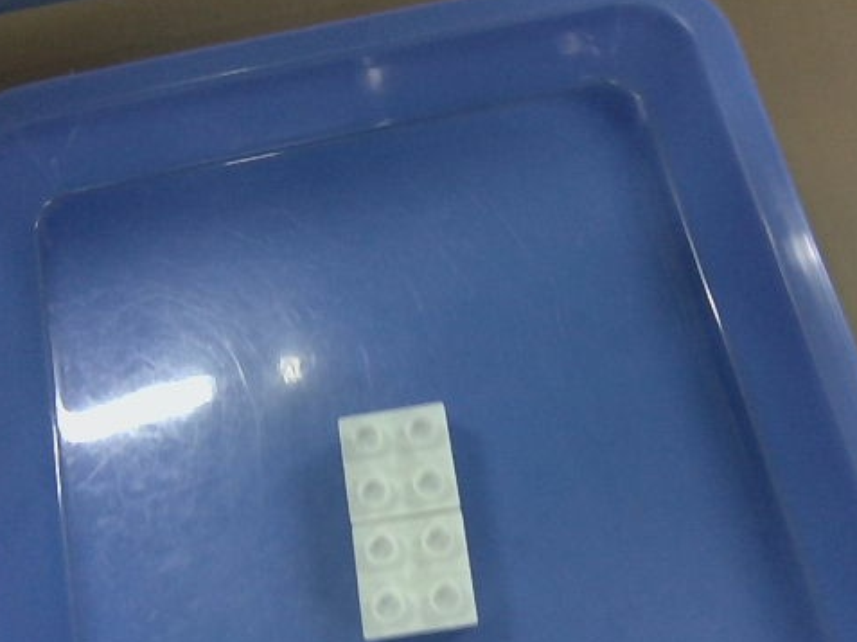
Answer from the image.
Depth-wise, which is further back, the block at (412, 558) or the blue tray? Answer: The blue tray.
How wide must the gripper open to fit around the block at (412, 558) in cm? Answer: 3.1 cm.
What would a ruler say the block at (412, 558) is, lengthwise in cm? Answer: 6.3 cm.
